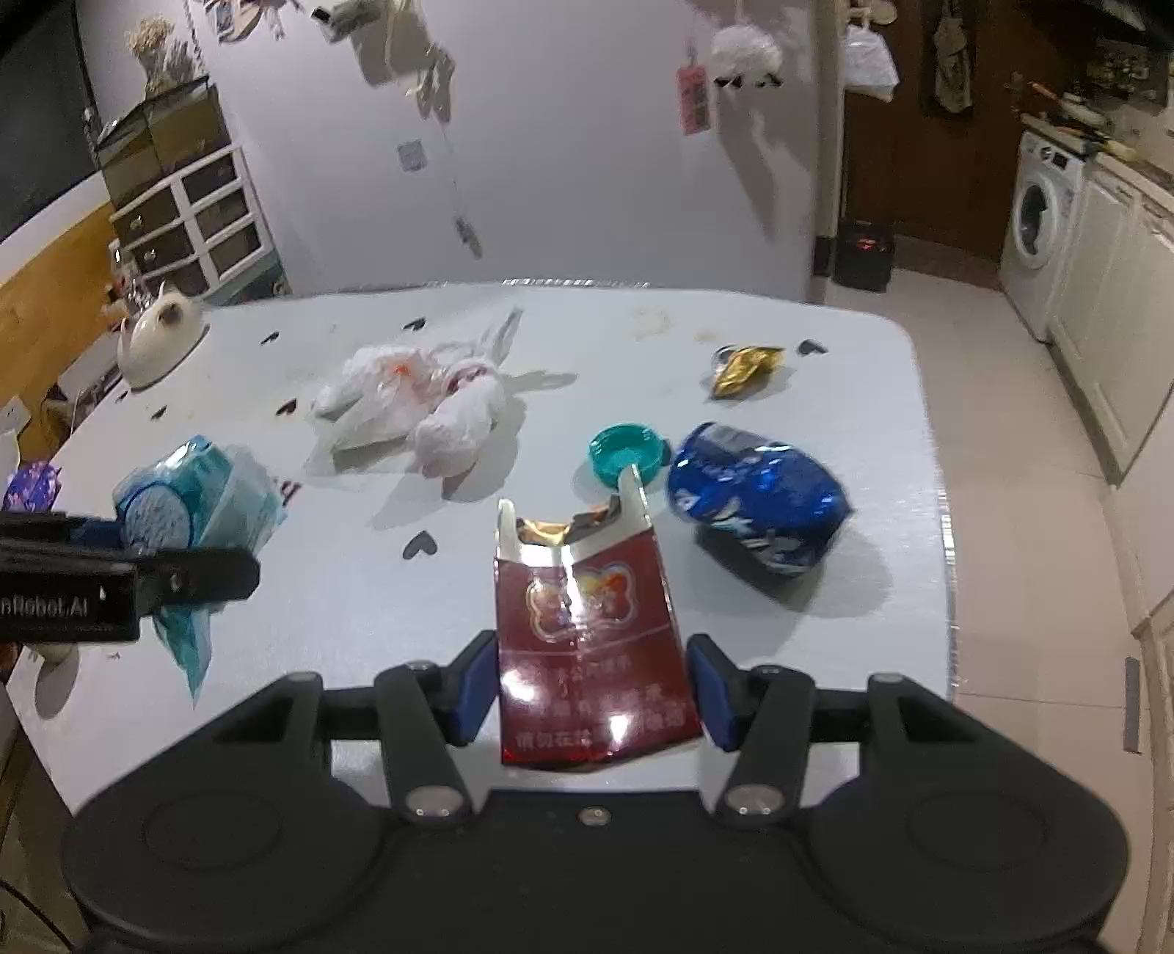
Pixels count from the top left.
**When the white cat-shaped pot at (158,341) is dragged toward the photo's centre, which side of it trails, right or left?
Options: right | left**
left

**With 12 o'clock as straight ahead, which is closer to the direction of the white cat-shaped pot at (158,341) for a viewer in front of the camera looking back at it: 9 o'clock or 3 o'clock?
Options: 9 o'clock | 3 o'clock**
3 o'clock

